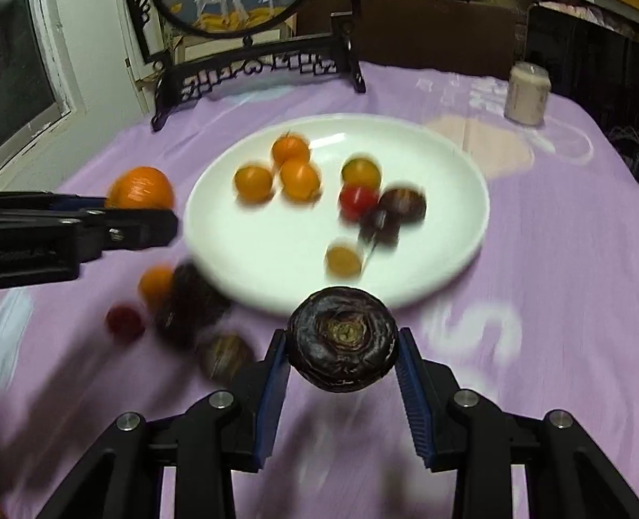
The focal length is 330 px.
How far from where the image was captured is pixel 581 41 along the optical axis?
4.695 ft

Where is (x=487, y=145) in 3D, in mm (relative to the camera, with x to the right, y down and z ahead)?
(202, -139, 340)

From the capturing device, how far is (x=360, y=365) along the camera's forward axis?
10.5 centimetres

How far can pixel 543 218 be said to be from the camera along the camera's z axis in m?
0.25

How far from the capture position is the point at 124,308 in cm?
21.2

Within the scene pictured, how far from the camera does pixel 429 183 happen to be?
287 mm

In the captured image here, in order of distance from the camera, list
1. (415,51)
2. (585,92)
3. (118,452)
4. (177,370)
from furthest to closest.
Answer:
(585,92) → (415,51) → (177,370) → (118,452)

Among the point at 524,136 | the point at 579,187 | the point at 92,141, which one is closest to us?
the point at 579,187

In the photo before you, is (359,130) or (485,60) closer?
(359,130)

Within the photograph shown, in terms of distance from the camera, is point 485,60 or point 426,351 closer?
point 426,351

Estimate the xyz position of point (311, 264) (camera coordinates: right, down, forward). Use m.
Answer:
(-0.006, 0.004, 0.243)

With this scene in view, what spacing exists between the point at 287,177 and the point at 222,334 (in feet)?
0.49

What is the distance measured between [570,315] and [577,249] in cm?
7.4

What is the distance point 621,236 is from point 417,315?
9.19 inches

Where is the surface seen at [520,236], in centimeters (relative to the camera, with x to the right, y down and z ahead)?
(17.0, -1.9, 23.9)

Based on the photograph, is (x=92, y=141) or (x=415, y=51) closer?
(x=415, y=51)

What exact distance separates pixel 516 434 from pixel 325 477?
0.12 m

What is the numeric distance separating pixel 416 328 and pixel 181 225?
9.22 inches

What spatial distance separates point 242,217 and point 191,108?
41.6 centimetres

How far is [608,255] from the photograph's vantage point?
8.06 inches

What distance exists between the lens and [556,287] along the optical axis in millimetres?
199

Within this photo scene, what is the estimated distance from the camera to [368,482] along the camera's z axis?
0.14 metres

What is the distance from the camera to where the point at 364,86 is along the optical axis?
0.49 metres
